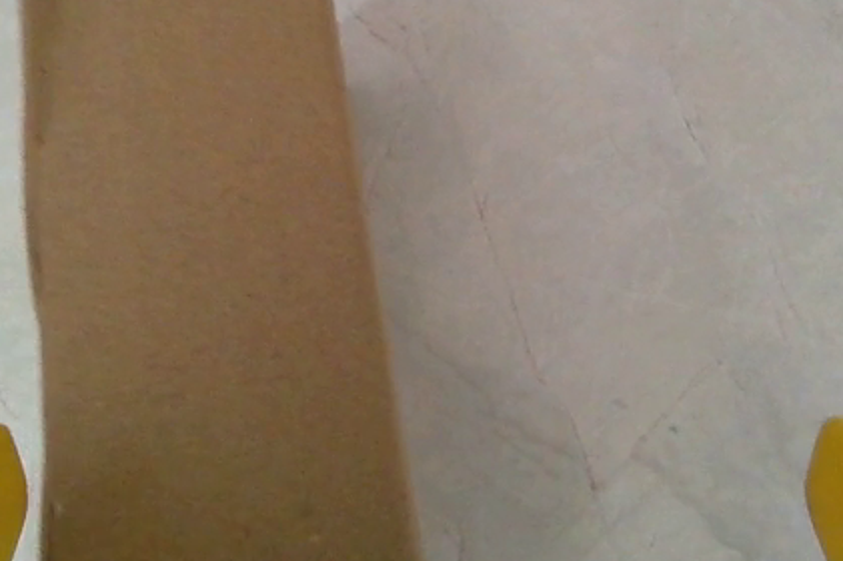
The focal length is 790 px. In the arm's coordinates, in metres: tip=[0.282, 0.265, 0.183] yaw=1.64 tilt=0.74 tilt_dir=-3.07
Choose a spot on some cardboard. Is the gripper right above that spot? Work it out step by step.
Cardboard: pixel (231, 497)
Where the gripper would land: (414, 457)
Gap right in the picture ≈ -0.024 m
Gap up in the picture ≈ -0.005 m
Picture right, in the arm's axes = (cos(yaw), sin(yaw)) = (cos(1.64), sin(1.64)) = (-0.069, 0.998)
Picture up, in the arm's axes = (-sin(yaw), cos(yaw)) = (-0.998, -0.069)
Move = gap right × picture right + gap up × picture up = -0.024 × (-0.069, 0.998) + (-0.005) × (-0.998, -0.069) = (0.007, -0.024) m
Goal = tip + move = (0.282, 0.265) + (0.007, -0.024) = (0.289, 0.241) m
Distance to move = √(0.007² + (-0.024)²) = 0.025 m
Lined up (within 0.02 m)? 0.025 ≥ 0.02, so no
